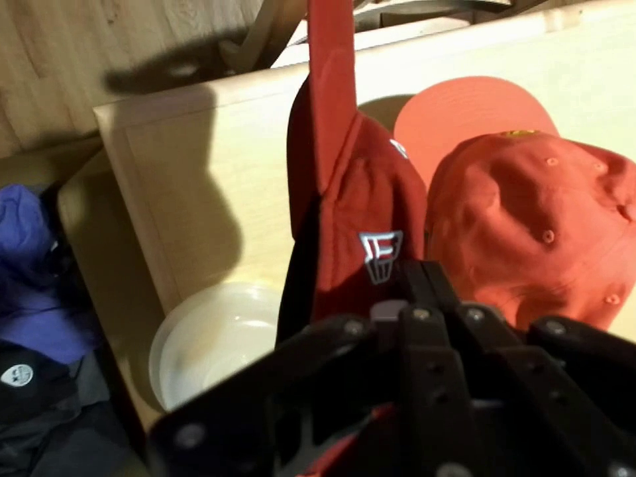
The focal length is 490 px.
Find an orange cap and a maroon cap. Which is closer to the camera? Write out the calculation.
Orange cap: at (525, 205), depth ≈ 34.8 cm
Maroon cap: at (362, 195), depth ≈ 17.6 cm
Depths: 17.6 < 34.8
Answer: maroon cap
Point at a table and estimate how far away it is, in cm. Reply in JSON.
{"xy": [260, 166], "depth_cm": 54.4}
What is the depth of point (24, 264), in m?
0.694
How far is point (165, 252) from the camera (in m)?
0.551
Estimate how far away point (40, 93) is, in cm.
118.2
